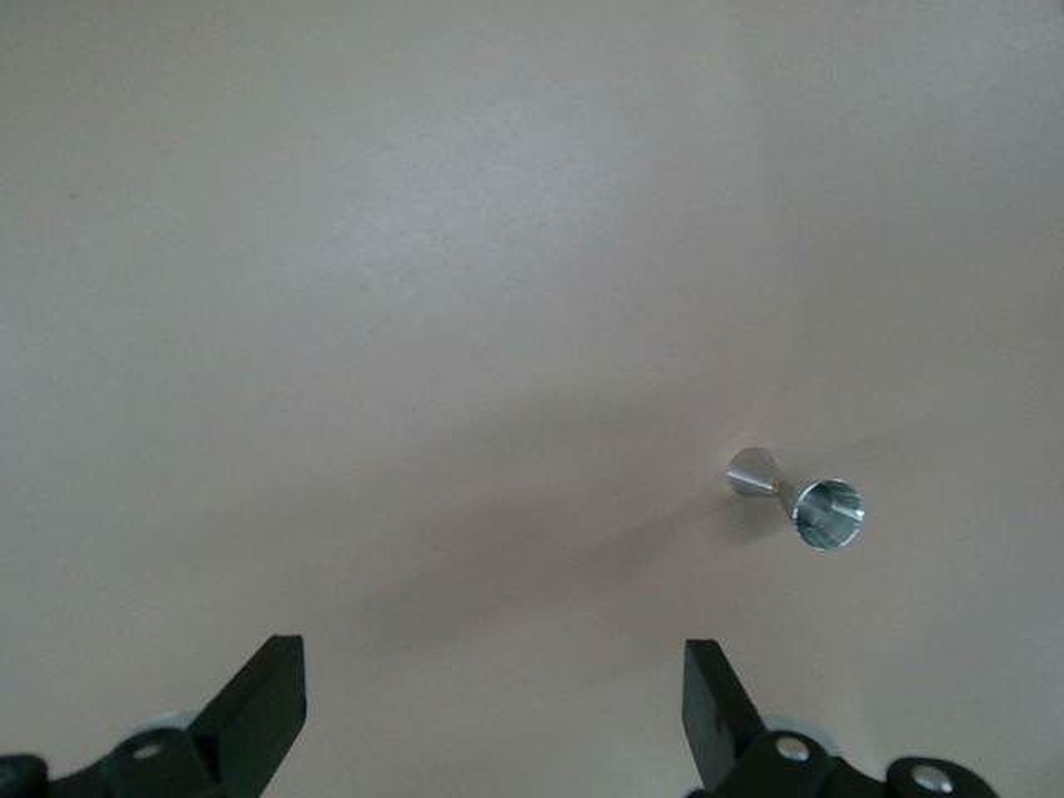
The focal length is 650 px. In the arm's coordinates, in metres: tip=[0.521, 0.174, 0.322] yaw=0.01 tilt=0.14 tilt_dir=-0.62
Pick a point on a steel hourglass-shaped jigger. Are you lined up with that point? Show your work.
Steel hourglass-shaped jigger: at (825, 507)
Going straight down, the gripper lands at: (474, 414)
Gap right in the picture ≈ 0.232 m
Gap up in the picture ≈ -0.055 m
Picture right, in the arm's axes = (cos(yaw), sin(yaw)) = (cos(0.01), sin(0.01)) = (1.000, 0.010)
Picture up, in the arm's axes = (-sin(yaw), cos(yaw)) = (-0.010, 1.000)
Move = gap right × picture right + gap up × picture up = 0.232 × (1.000, 0.010) + (-0.055) × (-0.010, 1.000) = (0.233, -0.053) m
Target = tip + move = (0.521, 0.174) + (0.233, -0.053) = (0.754, 0.121) m
Length of the move = √(0.233² + (-0.053)²) = 0.239 m
Lined up (within 0.02 m)? 0.239 ≥ 0.02, so no
